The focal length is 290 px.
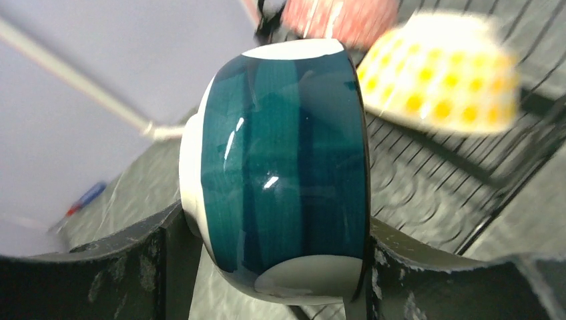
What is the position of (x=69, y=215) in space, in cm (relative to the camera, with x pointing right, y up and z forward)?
(-49.4, -12.5, 66.1)

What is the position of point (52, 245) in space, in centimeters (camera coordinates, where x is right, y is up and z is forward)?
(-50.3, -18.4, 62.3)

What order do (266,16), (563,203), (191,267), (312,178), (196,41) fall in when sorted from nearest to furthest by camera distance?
1. (312,178)
2. (191,267)
3. (266,16)
4. (563,203)
5. (196,41)

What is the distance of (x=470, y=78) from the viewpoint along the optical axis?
165mm

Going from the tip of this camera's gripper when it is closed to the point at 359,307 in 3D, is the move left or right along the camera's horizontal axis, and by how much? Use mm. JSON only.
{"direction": "right", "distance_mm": 32}

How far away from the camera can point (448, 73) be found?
0.545 feet

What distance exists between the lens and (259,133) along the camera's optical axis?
8.1 centimetres

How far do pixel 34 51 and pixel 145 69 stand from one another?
0.571 feet

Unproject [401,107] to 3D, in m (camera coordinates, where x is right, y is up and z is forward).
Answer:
(0.074, 0.034, 0.178)

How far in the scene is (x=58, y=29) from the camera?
457 millimetres

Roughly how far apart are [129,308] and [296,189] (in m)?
0.051

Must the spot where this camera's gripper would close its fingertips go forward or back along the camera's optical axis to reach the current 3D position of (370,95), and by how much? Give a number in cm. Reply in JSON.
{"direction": "forward", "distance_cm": 4.2}

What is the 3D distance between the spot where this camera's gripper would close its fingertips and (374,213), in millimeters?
315

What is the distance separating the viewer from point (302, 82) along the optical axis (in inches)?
3.37

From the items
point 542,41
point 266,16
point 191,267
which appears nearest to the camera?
point 191,267

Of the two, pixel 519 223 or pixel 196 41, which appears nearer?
pixel 519 223

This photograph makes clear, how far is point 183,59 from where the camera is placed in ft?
1.989

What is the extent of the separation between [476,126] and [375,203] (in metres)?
0.275

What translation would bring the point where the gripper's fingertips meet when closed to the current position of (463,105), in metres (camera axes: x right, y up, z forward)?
(0.112, 0.051, 0.018)

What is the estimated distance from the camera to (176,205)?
0.117 metres

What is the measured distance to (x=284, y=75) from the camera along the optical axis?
0.288ft

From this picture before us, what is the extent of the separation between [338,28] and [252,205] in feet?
0.682

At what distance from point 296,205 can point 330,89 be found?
3.5 centimetres

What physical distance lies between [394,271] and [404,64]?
0.149 m

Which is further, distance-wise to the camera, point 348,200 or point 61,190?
point 61,190

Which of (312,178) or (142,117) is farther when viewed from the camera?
(142,117)

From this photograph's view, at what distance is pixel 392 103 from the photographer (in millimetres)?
181
